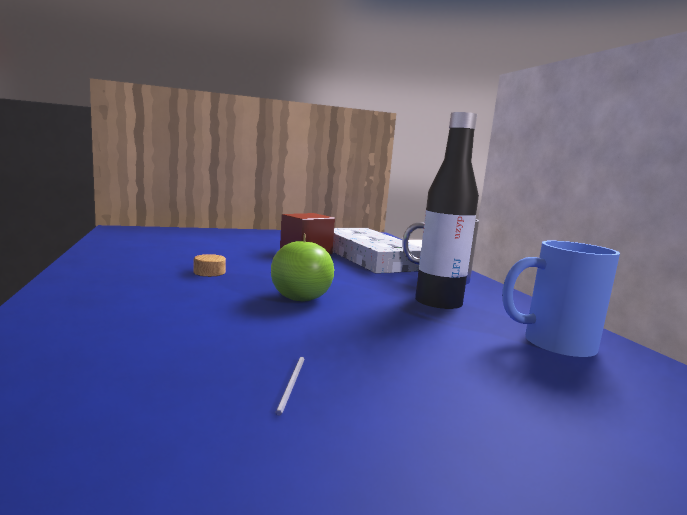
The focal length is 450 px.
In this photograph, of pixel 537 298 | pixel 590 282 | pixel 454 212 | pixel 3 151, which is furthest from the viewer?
pixel 3 151

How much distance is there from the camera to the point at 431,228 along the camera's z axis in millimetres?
539

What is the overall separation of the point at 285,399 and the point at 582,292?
296 mm

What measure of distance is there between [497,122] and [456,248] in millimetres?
713

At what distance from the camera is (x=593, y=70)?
0.855 meters

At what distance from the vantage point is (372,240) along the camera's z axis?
774 millimetres

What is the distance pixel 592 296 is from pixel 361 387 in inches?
9.55

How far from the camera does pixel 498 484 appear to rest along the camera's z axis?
24.9cm

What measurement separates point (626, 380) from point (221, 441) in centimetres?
34.4

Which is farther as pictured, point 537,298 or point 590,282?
point 537,298

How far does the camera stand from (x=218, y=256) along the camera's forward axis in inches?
24.52

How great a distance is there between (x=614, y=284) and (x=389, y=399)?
0.663m

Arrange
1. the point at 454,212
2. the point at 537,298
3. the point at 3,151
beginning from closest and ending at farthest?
the point at 537,298 < the point at 454,212 < the point at 3,151

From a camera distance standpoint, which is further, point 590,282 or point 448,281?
point 448,281

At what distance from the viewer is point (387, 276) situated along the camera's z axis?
0.679m

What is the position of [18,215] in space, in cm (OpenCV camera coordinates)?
(-121.1, -15.6, 163.4)

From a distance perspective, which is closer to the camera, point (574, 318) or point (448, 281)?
point (574, 318)

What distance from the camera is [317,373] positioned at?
0.357 m

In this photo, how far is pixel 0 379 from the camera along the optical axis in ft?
1.008

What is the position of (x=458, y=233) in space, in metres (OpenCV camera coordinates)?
(0.136, -0.028, 0.528)

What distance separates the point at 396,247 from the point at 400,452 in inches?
18.93

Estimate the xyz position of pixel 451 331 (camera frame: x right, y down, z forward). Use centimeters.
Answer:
(11.4, 7.8, 47.4)

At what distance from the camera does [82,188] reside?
5.513ft
